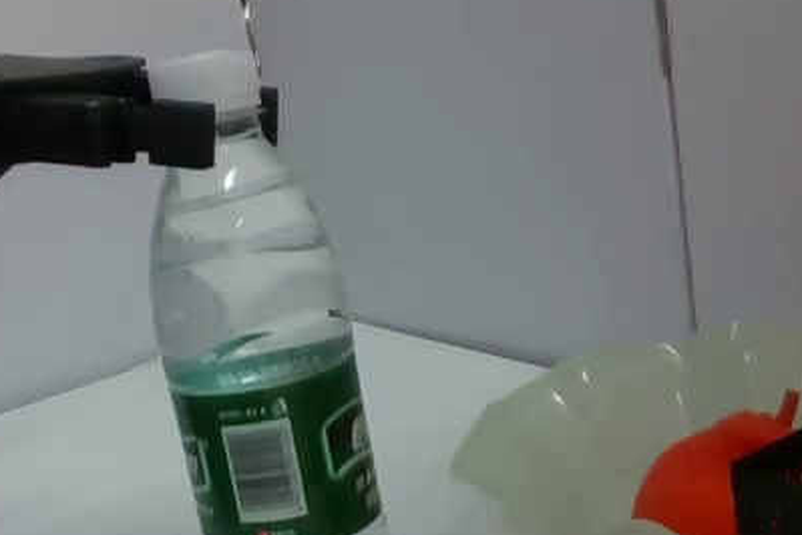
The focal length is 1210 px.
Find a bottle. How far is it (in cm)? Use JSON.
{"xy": [246, 282], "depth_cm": 37.5}
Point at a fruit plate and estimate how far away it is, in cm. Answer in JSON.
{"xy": [563, 453], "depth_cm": 52.1}
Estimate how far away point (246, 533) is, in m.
0.400
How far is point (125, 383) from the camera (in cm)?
88.9
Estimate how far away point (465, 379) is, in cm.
74.2
